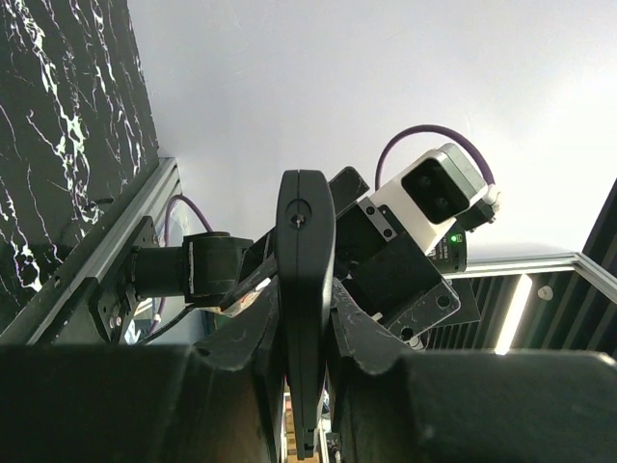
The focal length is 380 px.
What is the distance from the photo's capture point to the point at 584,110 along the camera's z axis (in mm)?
724

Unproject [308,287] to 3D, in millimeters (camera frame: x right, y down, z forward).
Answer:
(0, 12, 84)

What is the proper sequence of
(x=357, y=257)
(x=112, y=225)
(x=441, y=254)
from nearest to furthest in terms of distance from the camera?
(x=357, y=257) < (x=441, y=254) < (x=112, y=225)

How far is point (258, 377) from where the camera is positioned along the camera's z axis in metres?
0.072

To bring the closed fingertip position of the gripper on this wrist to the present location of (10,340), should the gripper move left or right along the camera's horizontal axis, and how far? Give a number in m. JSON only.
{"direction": "left", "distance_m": 0.213}

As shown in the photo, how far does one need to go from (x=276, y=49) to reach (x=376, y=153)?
27.0cm

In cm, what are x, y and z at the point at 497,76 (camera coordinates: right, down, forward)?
(34.4, -28.9, 68.0)

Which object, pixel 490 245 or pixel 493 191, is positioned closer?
pixel 493 191

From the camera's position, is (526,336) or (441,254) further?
(526,336)

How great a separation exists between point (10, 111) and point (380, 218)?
0.934 feet

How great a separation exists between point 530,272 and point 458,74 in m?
0.535

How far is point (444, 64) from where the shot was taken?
0.665 meters

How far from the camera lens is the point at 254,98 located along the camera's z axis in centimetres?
67.0

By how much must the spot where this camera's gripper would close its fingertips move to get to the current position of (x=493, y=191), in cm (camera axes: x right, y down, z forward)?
(12.3, -4.8, 9.7)

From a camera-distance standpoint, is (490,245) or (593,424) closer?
(593,424)

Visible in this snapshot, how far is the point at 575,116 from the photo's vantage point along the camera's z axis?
0.728 meters

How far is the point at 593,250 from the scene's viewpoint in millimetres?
2189

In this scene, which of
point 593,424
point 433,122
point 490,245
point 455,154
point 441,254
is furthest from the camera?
point 490,245

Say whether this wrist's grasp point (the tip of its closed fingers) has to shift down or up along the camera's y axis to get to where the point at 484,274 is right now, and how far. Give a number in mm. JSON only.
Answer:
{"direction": "down", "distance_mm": 76}

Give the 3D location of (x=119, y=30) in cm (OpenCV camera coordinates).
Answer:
(-24.9, -26.7, 48.6)

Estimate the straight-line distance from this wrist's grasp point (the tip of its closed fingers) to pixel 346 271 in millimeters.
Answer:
126

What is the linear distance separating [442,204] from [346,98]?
488 mm

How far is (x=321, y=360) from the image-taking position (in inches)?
3.98

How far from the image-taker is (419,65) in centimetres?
66.3

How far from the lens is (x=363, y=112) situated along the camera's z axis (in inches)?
27.66

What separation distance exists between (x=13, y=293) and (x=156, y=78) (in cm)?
47.8

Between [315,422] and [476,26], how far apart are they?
0.723 m
